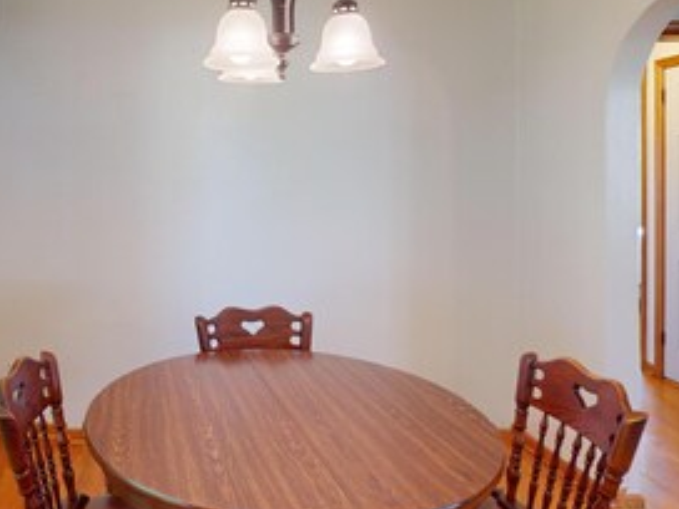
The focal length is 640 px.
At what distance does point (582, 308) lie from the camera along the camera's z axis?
121 inches

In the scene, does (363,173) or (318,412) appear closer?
(318,412)

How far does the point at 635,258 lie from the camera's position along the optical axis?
9.74ft

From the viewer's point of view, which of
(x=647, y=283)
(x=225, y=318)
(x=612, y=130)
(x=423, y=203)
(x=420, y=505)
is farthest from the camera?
(x=647, y=283)

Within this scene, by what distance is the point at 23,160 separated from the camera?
2.98m

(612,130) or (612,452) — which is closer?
(612,452)

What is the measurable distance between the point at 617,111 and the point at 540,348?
45.6 inches

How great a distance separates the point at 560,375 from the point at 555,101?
1.80m

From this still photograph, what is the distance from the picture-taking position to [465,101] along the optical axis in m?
3.49

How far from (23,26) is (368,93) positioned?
1779 millimetres

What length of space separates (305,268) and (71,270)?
1.21 meters

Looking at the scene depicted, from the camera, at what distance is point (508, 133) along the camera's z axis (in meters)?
3.55

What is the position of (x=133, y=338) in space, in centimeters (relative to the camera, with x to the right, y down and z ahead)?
(-107, 43, 316)

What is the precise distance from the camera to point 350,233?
134 inches

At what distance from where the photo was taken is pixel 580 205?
3091mm

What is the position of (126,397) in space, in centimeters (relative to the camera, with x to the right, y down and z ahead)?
(-58, 39, 165)

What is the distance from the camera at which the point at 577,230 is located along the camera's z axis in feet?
10.2

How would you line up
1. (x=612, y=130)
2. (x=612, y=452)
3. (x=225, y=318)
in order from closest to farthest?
(x=612, y=452) → (x=225, y=318) → (x=612, y=130)

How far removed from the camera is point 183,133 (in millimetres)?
3163

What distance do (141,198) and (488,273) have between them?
1.83 metres

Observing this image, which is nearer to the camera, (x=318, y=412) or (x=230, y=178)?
(x=318, y=412)

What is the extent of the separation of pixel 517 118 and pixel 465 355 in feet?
4.07

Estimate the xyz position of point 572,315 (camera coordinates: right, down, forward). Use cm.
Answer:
(98, 27, 315)
